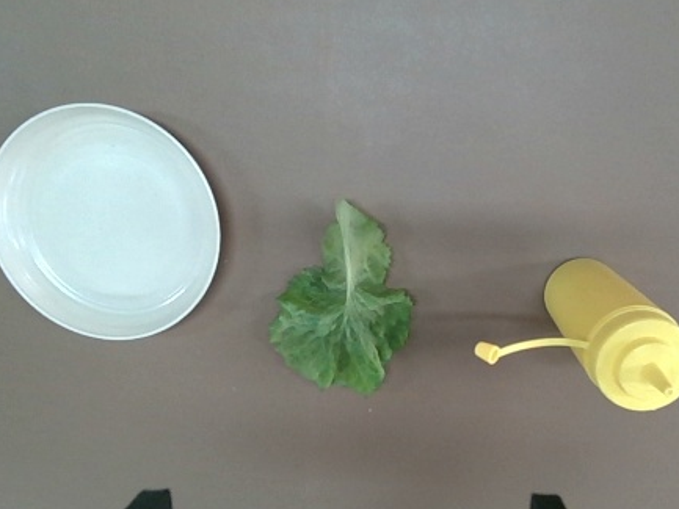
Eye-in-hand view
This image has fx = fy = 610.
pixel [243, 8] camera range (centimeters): 49.7
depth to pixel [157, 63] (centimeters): 51.5
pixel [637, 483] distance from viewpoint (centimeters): 54.0
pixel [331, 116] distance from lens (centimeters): 50.6
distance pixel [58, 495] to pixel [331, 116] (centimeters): 46.4
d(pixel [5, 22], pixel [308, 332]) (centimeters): 35.1
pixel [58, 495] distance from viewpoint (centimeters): 62.1
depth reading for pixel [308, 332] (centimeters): 53.1
